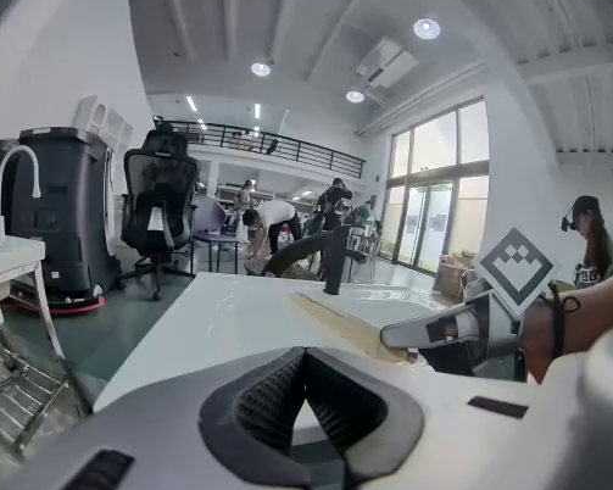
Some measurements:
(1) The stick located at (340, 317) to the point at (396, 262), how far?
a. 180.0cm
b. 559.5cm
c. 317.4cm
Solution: b.
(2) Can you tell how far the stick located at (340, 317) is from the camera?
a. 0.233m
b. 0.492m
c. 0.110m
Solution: a.
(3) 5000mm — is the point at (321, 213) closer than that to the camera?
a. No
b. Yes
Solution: b.
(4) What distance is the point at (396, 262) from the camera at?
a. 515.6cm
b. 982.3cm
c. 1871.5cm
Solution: a.
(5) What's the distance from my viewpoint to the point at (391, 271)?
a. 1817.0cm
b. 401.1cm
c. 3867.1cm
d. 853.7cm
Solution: b.
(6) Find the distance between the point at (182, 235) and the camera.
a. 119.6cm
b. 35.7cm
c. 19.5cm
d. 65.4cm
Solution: a.
